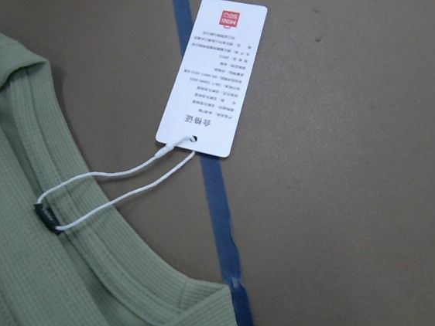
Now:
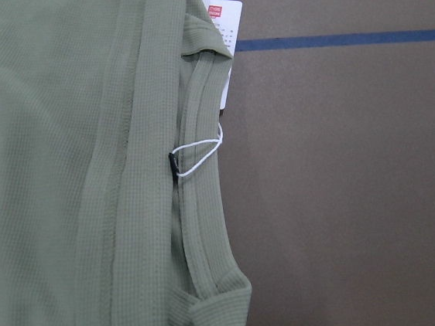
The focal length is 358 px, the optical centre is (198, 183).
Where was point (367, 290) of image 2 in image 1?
out of view
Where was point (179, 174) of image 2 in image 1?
moved
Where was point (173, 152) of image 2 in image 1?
moved
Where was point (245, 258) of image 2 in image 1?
out of view
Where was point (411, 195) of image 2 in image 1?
out of view
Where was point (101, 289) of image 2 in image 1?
out of view
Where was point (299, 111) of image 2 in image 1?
out of view
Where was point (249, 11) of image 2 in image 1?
out of view
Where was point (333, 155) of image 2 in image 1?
out of view
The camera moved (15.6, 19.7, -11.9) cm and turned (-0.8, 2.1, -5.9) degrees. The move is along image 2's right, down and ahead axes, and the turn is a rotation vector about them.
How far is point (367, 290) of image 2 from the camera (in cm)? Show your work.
In image 1: out of view, so can't triangulate
Depth by eye ≈ 21.4 cm
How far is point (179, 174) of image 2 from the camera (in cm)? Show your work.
In image 1: it moved, so can't triangulate
Depth by eye ≈ 21.7 cm
